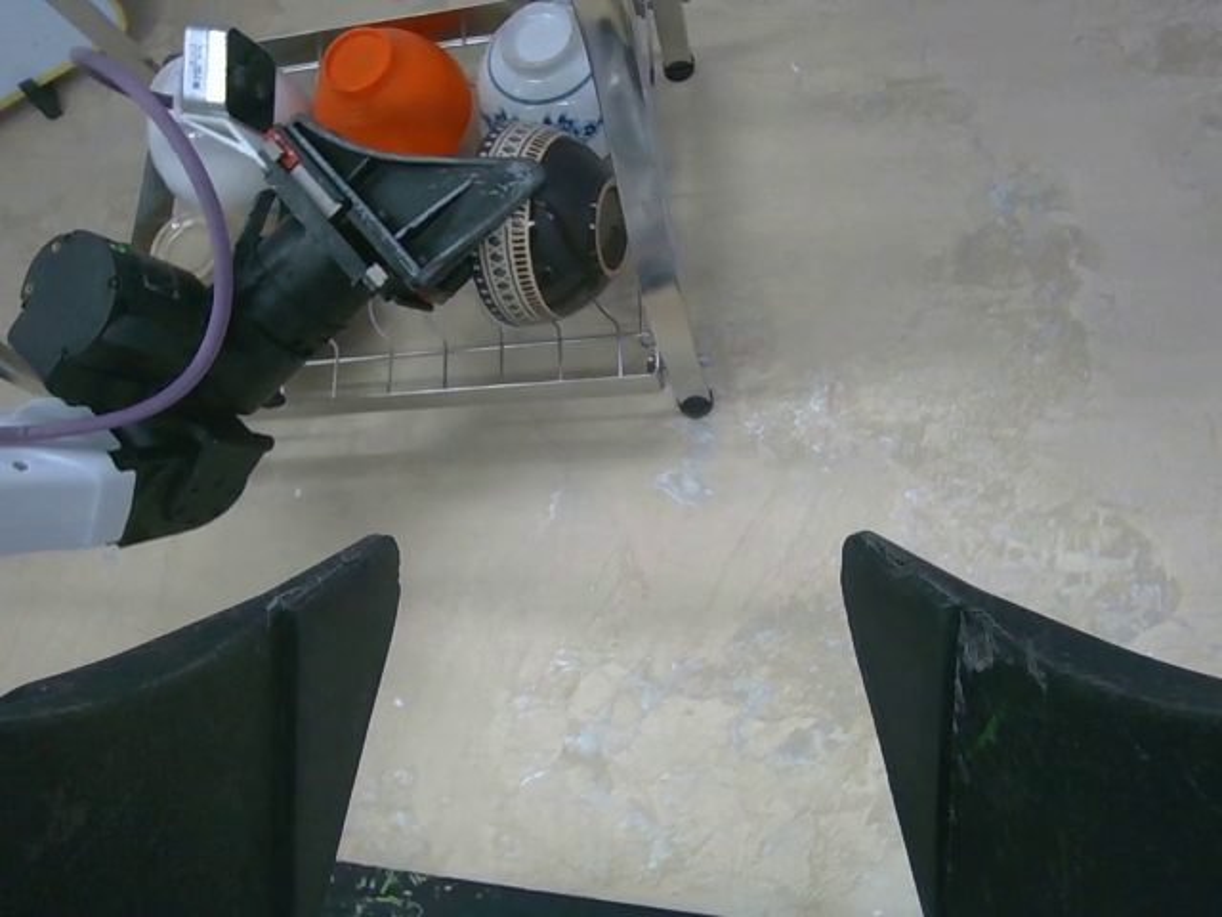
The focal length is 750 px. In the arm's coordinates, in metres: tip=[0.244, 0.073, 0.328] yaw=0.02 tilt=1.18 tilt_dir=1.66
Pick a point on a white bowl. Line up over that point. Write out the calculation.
White bowl: pixel (537, 81)
Where the gripper would land: (720, 640)
Error right in the image ≈ -0.090 m
Error up in the image ≈ 0.326 m
Image right, in the arm's axes = (cos(yaw), sin(yaw)) = (cos(0.02), sin(0.02)) = (1.000, 0.020)
Image up, in the arm's axes = (-sin(yaw), cos(yaw)) = (-0.020, 1.000)
Move = error right × image right + error up × image up = -0.090 × (1.000, 0.020) + 0.326 × (-0.020, 1.000) = (-0.097, 0.324) m
New position = tip + move = (0.244, 0.073) + (-0.097, 0.324) = (0.147, 0.397) m
Length of the move = √((-0.097)² + 0.324²) = 0.338 m
Already lined up (within 0.02 m)? 0.338 ≥ 0.02, so no
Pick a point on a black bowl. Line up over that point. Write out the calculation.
Black bowl: pixel (554, 256)
Where the gripper would land: (720, 640)
Error right in the image ≈ -0.069 m
Error up in the image ≈ 0.187 m
Image right, in the arm's axes = (cos(yaw), sin(yaw)) = (cos(0.02), sin(0.02)) = (1.000, 0.020)
Image up, in the arm's axes = (-sin(yaw), cos(yaw)) = (-0.020, 1.000)
Move = error right × image right + error up × image up = -0.069 × (1.000, 0.020) + 0.187 × (-0.020, 1.000) = (-0.073, 0.186) m
New position = tip + move = (0.244, 0.073) + (-0.073, 0.186) = (0.171, 0.259) m
Length of the move = √((-0.073)² + 0.186²) = 0.200 m
Already lined up (within 0.02 m)? 0.200 ≥ 0.02, so no
